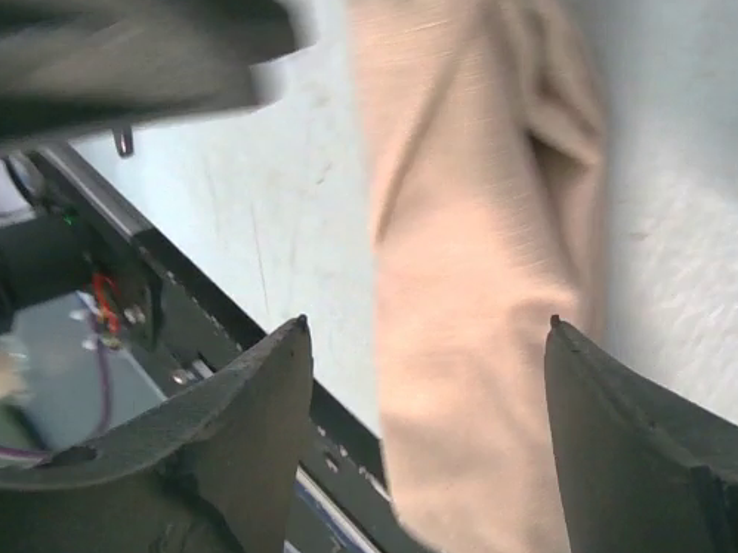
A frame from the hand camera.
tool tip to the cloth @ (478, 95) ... 0.066 metres.
